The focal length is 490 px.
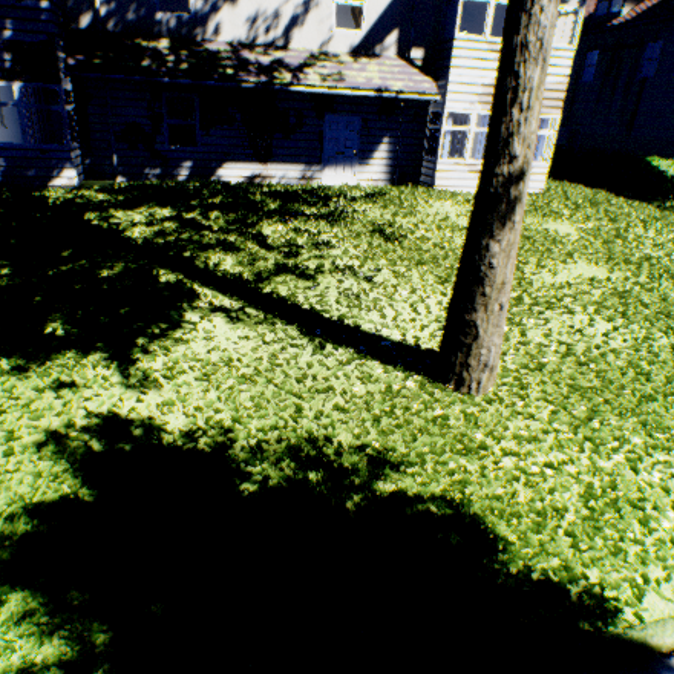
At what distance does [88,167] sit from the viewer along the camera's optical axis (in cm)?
1433

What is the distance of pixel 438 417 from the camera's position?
6.22m

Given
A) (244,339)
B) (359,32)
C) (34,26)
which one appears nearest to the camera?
(244,339)

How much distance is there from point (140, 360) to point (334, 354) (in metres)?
2.69

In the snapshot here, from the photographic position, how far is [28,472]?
15.8 feet

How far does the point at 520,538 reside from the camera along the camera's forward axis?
15.6 ft

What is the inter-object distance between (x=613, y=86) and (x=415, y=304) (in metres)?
23.6

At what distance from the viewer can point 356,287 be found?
9.15 meters

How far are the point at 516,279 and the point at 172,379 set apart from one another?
7.26 meters

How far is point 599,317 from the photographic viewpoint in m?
9.10

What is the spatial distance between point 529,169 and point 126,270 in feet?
21.6

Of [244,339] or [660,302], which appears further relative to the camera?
[660,302]

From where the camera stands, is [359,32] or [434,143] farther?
[434,143]

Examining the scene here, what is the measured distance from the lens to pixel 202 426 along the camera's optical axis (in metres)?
5.68

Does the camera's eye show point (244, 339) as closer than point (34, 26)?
Yes

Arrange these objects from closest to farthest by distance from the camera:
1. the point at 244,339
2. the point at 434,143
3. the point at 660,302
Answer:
the point at 244,339 → the point at 660,302 → the point at 434,143

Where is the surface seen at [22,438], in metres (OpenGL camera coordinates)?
(-3.32, -1.07, -5.08)

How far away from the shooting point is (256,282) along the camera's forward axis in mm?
8676

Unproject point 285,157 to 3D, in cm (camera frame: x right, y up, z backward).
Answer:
(-169, 583, -1564)

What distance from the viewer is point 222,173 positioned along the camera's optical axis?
15374 millimetres

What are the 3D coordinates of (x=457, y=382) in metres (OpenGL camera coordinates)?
(1.61, -0.60, -6.68)

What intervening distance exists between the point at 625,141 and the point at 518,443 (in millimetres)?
24576

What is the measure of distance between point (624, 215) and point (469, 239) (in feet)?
40.4
